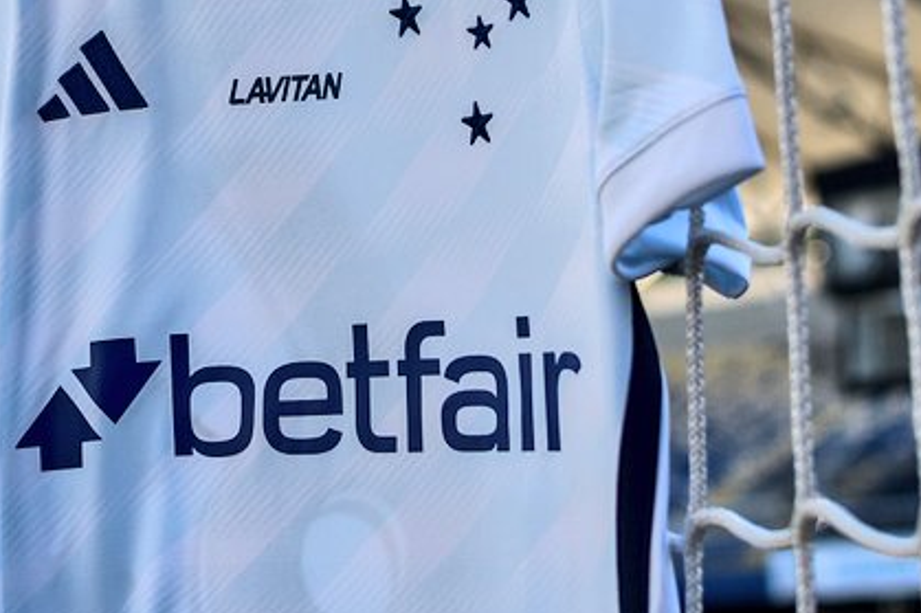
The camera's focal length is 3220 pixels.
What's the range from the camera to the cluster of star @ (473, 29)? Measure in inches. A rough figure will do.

about 65 in

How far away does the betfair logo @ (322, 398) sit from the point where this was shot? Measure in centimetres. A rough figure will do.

about 166 cm

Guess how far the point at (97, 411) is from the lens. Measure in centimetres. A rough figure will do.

about 170 cm

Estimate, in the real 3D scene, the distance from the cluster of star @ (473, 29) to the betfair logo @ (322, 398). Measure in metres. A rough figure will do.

about 0.21 m

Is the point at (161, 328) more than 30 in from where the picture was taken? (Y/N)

Y

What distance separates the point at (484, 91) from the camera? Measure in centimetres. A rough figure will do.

about 165 cm

